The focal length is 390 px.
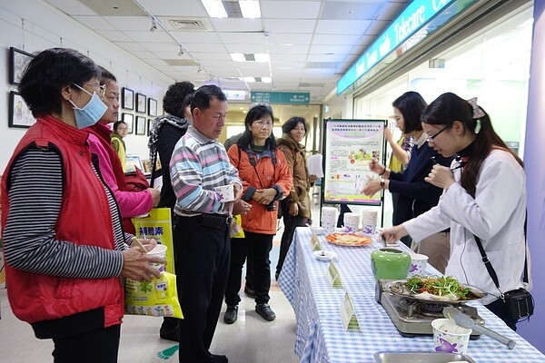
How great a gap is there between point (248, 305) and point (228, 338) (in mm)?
526

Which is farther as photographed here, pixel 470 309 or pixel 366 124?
pixel 366 124

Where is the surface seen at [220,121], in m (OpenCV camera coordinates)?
(-0.25, -0.29, 1.87)

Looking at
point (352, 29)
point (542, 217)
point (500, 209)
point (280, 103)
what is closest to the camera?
point (500, 209)

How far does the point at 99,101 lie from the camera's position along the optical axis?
3.57 ft

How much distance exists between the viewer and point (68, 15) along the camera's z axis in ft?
15.8

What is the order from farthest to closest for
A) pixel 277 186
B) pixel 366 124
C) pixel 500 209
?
pixel 366 124 > pixel 277 186 > pixel 500 209

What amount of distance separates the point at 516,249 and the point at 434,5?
2431mm

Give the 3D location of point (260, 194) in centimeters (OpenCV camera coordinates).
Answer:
(-8, 9, 260)

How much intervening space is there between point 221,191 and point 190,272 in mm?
396

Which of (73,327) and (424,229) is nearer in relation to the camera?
(73,327)

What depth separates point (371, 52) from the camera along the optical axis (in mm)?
5438

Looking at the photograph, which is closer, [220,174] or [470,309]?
[470,309]

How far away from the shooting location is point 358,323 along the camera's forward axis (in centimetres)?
108

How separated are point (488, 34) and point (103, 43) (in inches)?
203

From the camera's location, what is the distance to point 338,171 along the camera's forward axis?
3.64 metres

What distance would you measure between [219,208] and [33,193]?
0.95 metres

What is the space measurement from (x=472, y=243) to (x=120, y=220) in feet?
3.94

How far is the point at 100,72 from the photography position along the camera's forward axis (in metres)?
1.15

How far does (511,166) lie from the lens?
130 centimetres

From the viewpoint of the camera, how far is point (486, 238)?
1324mm

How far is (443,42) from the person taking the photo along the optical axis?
3.74m

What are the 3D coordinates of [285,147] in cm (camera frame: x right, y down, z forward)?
(11, -29, 333)
